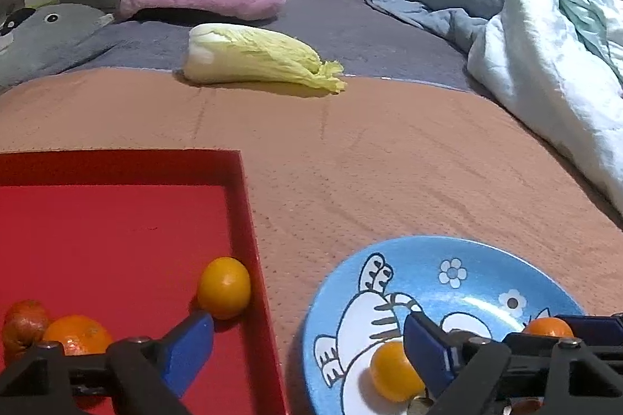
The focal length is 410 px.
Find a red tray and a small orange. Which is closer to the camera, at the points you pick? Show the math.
Red tray: pixel (109, 236), depth ~ 27.2 cm
Small orange: pixel (225, 284), depth ~ 22.4 cm
Depths: 22.4 < 27.2
Closer to the camera: small orange
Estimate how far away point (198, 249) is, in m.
0.279
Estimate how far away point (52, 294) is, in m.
0.223
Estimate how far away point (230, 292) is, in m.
0.223
